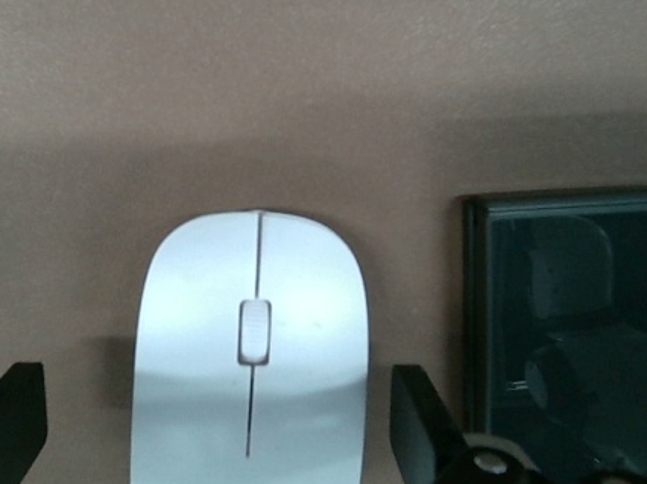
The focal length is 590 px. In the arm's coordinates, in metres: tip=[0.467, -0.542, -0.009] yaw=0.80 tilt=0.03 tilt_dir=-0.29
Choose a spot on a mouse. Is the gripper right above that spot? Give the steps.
Mouse: at (252, 369)
Going straight down, the gripper lands at: (218, 400)
Error right in the picture ~ 0.010 m
Error up in the picture ~ 0.021 m
Picture right, in the arm's axes = (cos(yaw), sin(yaw)) = (cos(0.80), sin(0.80)) = (0.697, 0.717)
Picture up, in the arm's axes = (-sin(yaw), cos(yaw)) = (-0.717, 0.697)
Move = error right * picture right + error up * picture up = 0.010 * (0.697, 0.717) + 0.021 * (-0.717, 0.697) = (-0.008, 0.022) m
New position = tip + move = (0.467, -0.542) + (-0.008, 0.022) = (0.459, -0.520) m
Length of the move = sqrt((-0.008)**2 + 0.022**2) = 0.023 m
Lined up (within 0.02 m)? 0.023 >= 0.02, so no
